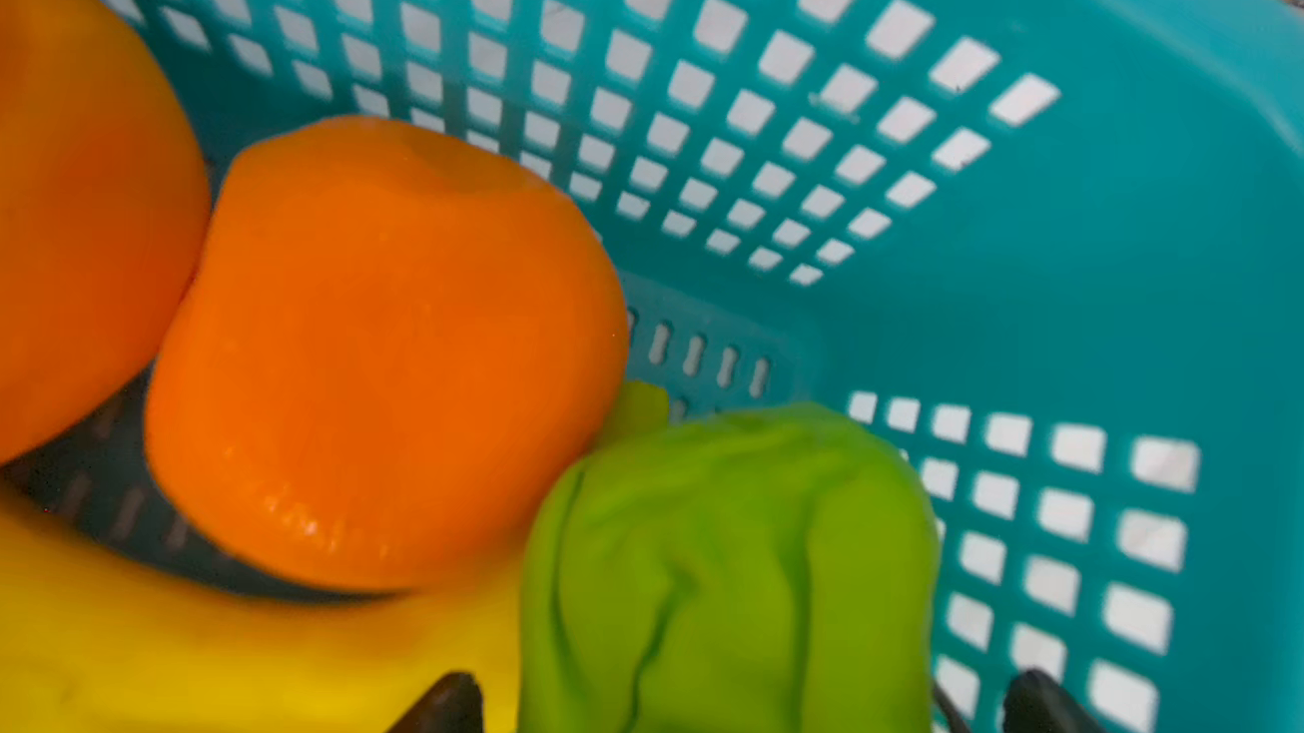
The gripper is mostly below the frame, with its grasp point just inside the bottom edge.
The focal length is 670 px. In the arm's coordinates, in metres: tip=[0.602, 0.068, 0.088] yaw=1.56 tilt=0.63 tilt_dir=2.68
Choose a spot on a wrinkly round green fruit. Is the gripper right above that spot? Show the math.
Wrinkly round green fruit: at (728, 676)
Spot straight below the gripper: (730, 711)
Offset right in the picture ≈ -0.005 m
Offset up in the picture ≈ 0.010 m
Picture right, in the arm's axes = (cos(yaw), sin(yaw)) = (cos(1.56), sin(1.56)) = (0.011, 1.000)
Picture up, in the arm's axes = (-sin(yaw), cos(yaw)) = (-1.000, 0.011)
Move = offset right × picture right + offset up × picture up = -0.005 × (0.011, 1.000) + 0.010 × (-1.000, 0.011) = (-0.010, -0.005) m
New position = tip + move = (0.602, 0.068) + (-0.010, -0.005) = (0.592, 0.063) m
Length of the move = √((-0.010)² + (-0.005)²) = 0.011 m
Lined up (within 0.02 m)? 0.011 < 0.02, so yes
